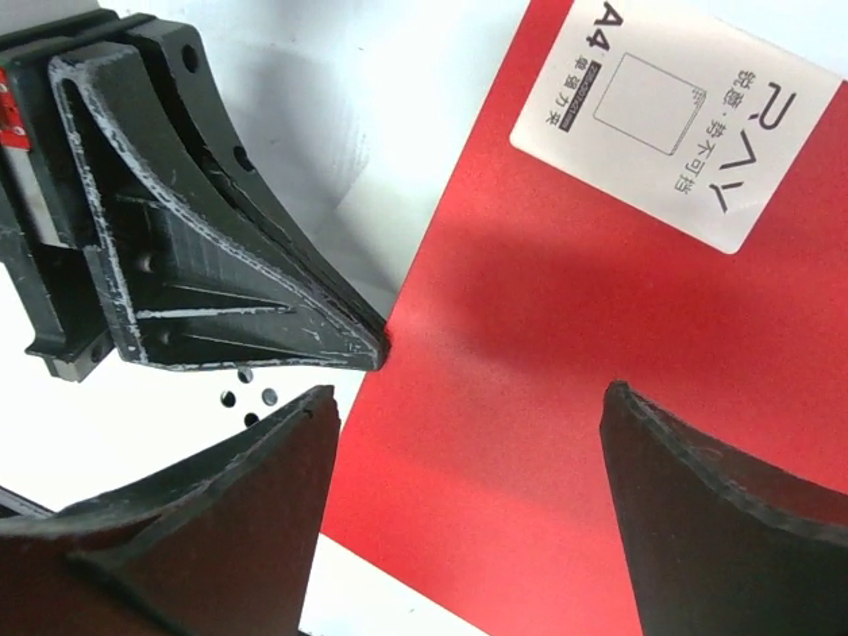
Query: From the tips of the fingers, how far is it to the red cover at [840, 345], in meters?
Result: 0.128
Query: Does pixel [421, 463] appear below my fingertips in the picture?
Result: yes
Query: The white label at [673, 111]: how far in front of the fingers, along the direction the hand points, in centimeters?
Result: 9.1
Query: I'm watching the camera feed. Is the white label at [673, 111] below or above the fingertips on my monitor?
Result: above
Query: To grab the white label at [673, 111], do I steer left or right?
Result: right
